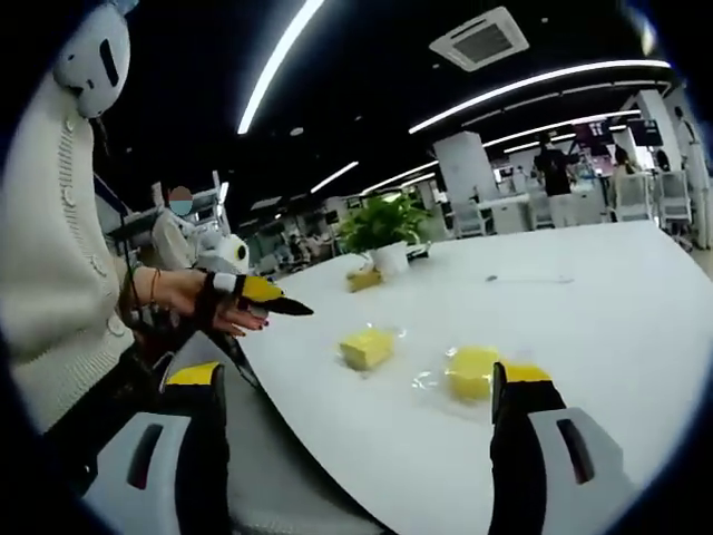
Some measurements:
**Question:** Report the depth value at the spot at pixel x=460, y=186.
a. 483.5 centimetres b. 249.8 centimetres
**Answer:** a

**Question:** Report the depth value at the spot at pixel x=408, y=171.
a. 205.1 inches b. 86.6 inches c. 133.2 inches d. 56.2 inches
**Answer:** a

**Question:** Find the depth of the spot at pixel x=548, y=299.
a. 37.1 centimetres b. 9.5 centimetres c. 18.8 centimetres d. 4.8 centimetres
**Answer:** a

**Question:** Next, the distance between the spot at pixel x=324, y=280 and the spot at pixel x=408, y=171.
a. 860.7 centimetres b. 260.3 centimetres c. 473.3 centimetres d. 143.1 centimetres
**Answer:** c

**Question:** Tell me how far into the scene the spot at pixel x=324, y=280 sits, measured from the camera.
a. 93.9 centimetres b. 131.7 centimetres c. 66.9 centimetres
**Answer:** b

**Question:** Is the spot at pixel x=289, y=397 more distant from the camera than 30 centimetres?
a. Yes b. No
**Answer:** a

